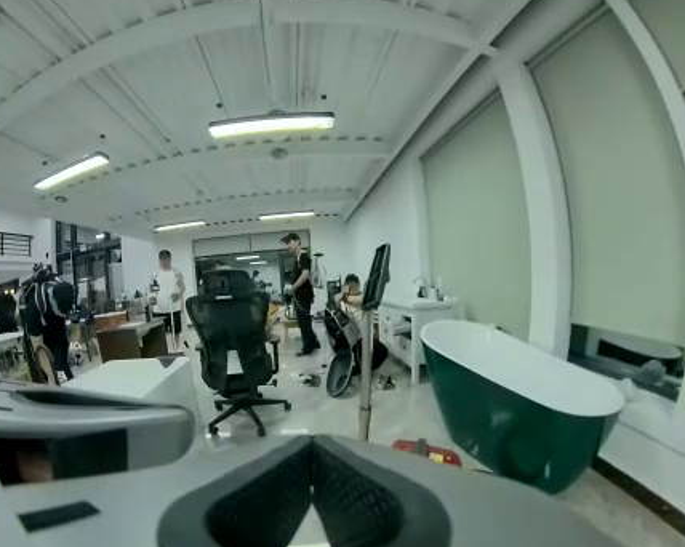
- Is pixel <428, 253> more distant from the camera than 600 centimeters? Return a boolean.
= false
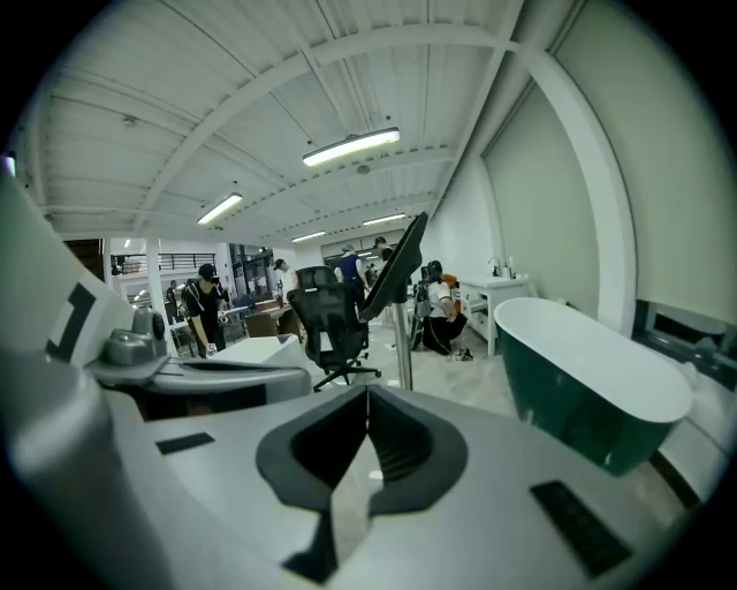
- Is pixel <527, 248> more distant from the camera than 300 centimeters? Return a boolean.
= false
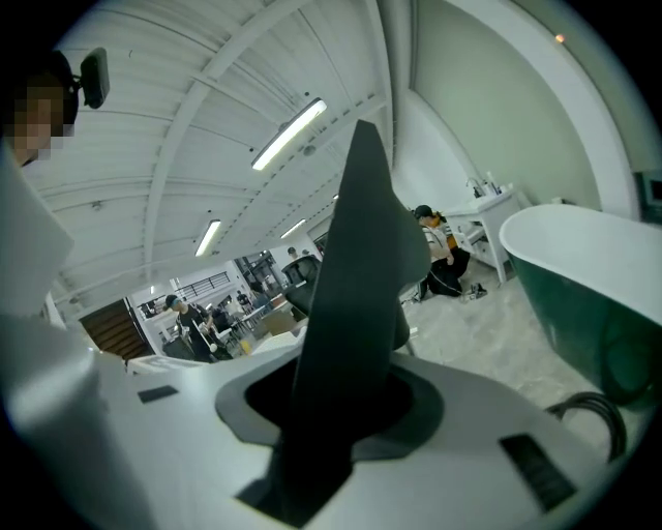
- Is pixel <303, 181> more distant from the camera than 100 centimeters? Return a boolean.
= true
